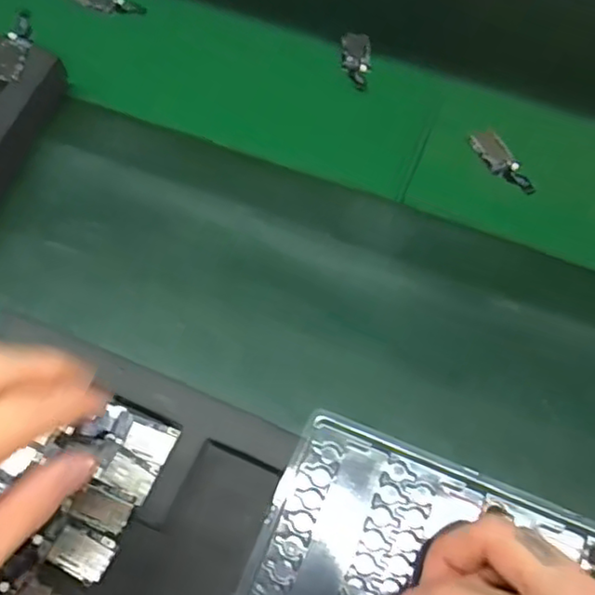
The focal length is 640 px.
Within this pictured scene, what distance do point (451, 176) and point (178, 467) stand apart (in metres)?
0.268

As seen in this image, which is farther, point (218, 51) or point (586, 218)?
point (218, 51)

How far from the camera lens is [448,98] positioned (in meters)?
0.469

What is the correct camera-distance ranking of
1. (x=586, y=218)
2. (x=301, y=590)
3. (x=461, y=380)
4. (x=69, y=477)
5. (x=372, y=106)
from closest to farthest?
(x=69, y=477), (x=301, y=590), (x=461, y=380), (x=586, y=218), (x=372, y=106)

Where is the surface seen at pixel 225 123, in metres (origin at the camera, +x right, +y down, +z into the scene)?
(-0.054, -0.131, 0.480)

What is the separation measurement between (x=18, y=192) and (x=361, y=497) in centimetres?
29.3

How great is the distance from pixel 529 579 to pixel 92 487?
21.7 cm

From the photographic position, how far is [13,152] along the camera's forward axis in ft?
1.373

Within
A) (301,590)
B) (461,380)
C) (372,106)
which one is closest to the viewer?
(301,590)

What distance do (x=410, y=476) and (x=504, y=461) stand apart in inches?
2.94

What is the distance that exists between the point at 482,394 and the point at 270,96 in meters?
0.270

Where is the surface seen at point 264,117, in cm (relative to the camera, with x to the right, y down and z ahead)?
(-2.5, -13.6, 48.0)

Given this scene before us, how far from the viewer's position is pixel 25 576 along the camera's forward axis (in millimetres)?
321

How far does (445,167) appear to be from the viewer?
0.447m

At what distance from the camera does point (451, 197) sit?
0.439 m

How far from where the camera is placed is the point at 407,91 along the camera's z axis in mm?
476

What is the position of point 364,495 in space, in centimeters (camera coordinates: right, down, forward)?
(3.4, 9.9, 31.8)

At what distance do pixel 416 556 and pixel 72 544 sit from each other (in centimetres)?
17.4

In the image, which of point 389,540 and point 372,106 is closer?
point 389,540

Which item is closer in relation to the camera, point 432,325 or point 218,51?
point 432,325

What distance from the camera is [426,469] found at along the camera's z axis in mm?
319

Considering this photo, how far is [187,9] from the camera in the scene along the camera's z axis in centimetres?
52.8

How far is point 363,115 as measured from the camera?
472 mm
